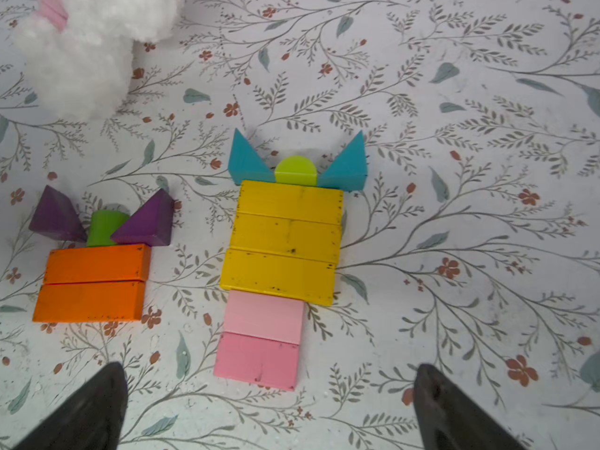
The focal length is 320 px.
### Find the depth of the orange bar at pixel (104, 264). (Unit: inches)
Estimated at 10.8 in.

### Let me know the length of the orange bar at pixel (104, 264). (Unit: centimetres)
I'd guess 9.3 cm.

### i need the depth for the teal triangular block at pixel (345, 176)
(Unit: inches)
Depth: 10.3 in.

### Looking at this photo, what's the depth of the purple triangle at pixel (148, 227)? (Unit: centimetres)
That's 26.4 cm.

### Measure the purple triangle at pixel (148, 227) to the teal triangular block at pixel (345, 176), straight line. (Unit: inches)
Just about 6.6 in.

